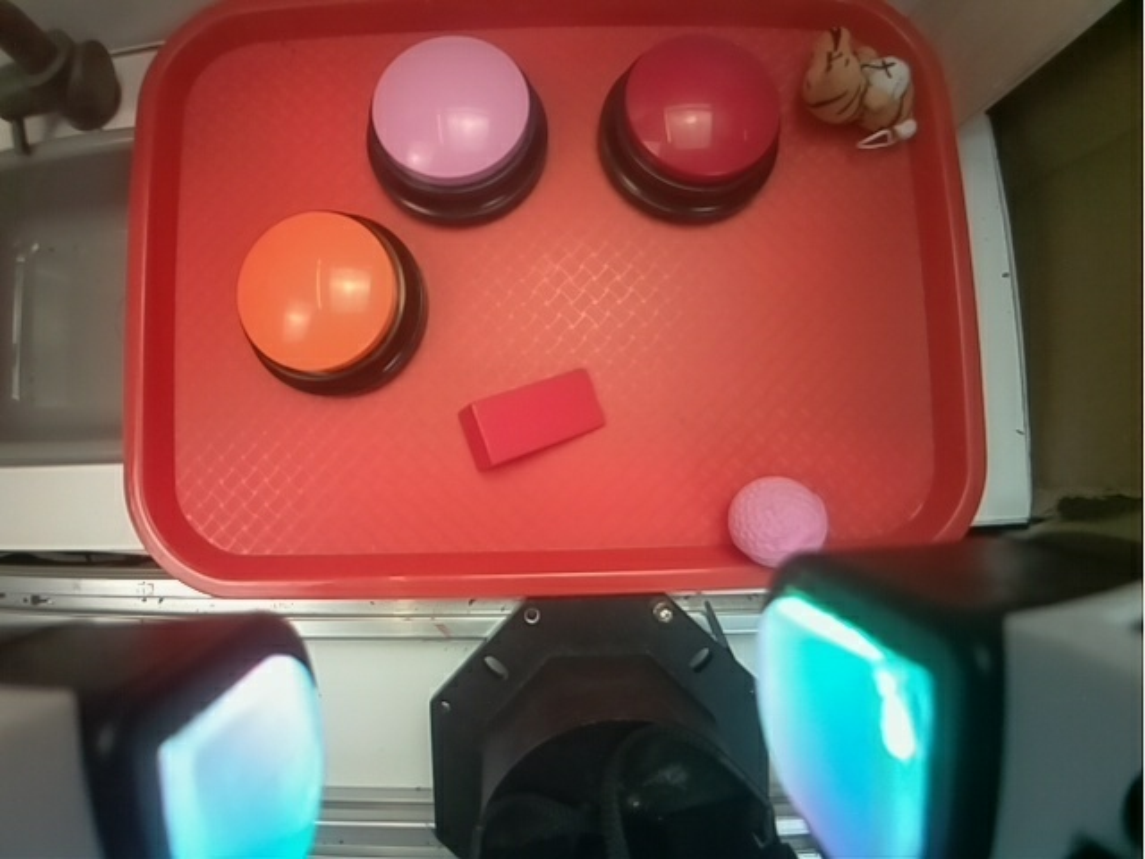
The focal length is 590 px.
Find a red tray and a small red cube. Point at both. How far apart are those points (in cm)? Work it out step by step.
Red tray: at (591, 555), depth: about 29.2 cm
Small red cube: at (530, 417), depth: about 29.2 cm
Difference across the image: about 7.4 cm
Depth difference = 29.2 - 29.2 = 0.0 cm
Straight-line distance = sqrt(difference across the image^2 + depth difference^2) = sqrt(7.4^2 + 0.0^2) = 7.4 cm
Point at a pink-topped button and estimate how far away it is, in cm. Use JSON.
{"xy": [455, 122], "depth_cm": 27.0}
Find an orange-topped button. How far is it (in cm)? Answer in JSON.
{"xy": [328, 299], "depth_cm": 26.1}
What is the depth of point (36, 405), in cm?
31.5
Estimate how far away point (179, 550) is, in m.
0.286
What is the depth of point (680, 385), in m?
0.302
